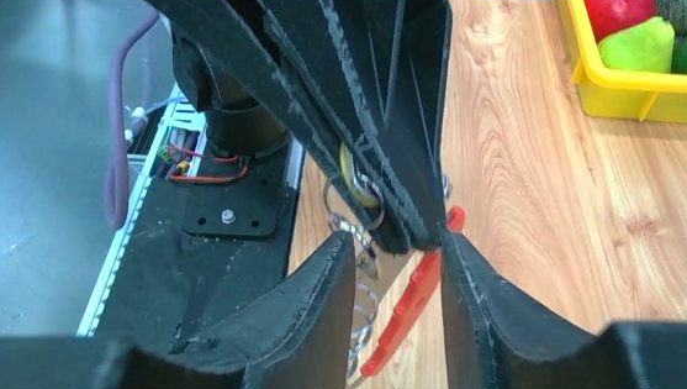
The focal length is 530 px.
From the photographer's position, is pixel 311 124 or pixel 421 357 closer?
pixel 311 124

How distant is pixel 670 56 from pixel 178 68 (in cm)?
40.6

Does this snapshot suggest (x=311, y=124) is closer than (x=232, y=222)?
Yes

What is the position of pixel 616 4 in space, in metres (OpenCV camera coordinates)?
(0.266, -0.186, 0.486)

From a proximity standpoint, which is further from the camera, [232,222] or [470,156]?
[470,156]

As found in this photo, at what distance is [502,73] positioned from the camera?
0.525 m

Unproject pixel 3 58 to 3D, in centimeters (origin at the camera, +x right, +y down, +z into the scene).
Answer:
(-32.4, -13.1, 53.8)

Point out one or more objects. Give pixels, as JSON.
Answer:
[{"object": "red keyring", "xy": [410, 311]}]

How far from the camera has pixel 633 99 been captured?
1.488 ft

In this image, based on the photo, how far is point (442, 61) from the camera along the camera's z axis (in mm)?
164

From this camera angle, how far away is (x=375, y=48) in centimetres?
15.1

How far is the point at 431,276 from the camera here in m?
0.175

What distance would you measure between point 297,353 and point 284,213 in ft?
1.145

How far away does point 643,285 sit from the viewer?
38.1cm

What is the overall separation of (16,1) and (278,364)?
664 mm

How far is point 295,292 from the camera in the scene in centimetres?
10.3

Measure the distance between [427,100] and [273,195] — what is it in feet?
0.913

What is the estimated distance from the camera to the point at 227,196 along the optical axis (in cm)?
42.8
